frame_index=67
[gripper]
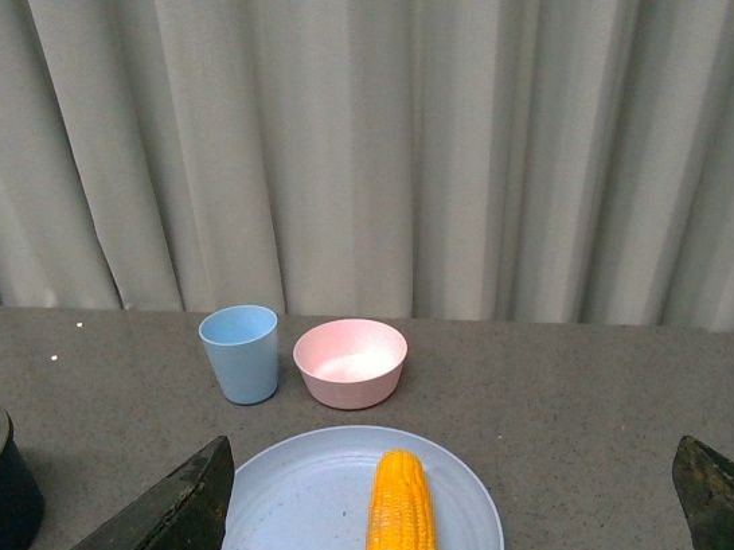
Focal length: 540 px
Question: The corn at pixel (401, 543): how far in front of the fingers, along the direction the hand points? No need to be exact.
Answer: ~159 mm

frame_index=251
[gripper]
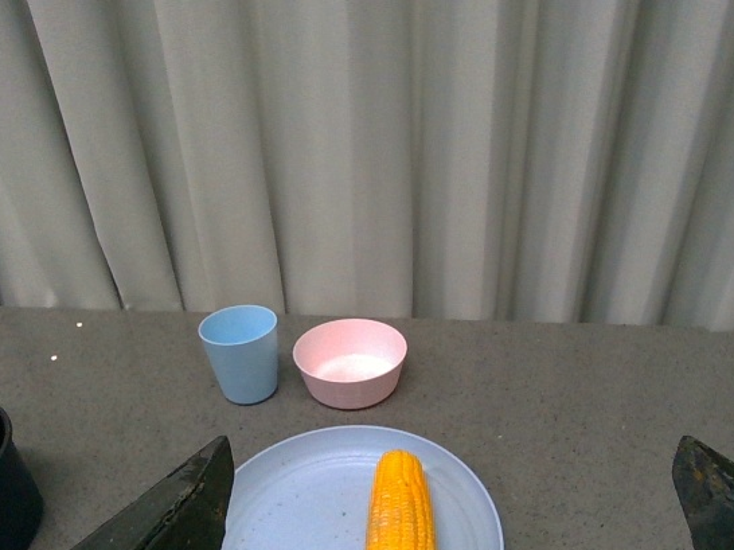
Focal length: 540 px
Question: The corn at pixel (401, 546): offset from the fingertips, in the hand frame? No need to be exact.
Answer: Left: 7 mm, down: 229 mm and forward: 156 mm

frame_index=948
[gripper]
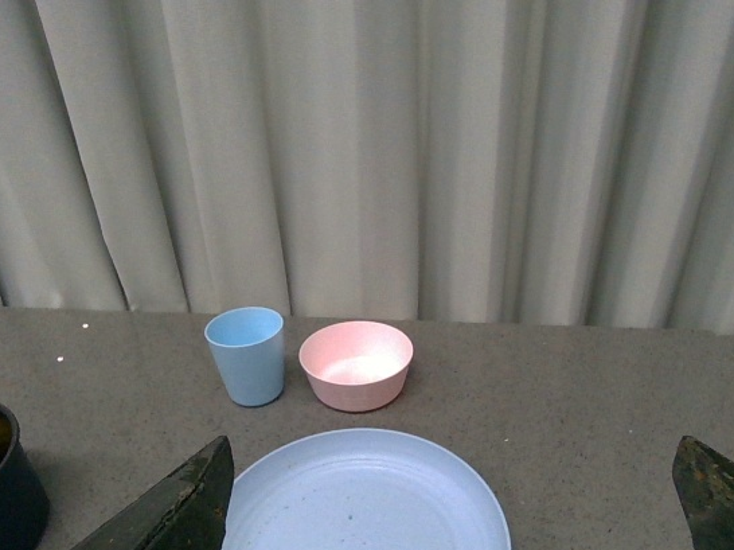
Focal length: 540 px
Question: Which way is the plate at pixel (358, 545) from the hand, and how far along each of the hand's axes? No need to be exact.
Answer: Left: 39 mm, down: 271 mm and forward: 190 mm

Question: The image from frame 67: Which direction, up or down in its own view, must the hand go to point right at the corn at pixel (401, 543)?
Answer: Down

